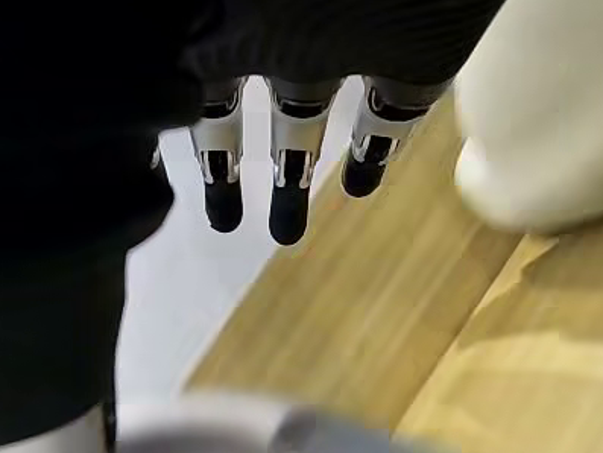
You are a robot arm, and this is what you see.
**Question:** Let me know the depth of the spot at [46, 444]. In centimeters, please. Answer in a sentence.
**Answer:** The camera sees the spot at [46, 444] at a depth of 5.5 centimeters.

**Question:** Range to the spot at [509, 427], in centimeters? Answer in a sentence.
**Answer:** Seen from the camera, the spot at [509, 427] lies at a depth of 12.4 centimeters.

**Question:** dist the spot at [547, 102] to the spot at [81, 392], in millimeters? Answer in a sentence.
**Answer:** The vector from the spot at [547, 102] to the spot at [81, 392] has a length of 142 millimeters.

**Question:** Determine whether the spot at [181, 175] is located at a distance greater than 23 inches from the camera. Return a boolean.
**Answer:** false

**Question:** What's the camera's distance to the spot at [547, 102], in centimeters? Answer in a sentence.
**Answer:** The distance from the camera to the spot at [547, 102] is 14.1 centimeters.

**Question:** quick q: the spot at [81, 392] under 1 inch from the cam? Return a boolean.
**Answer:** false

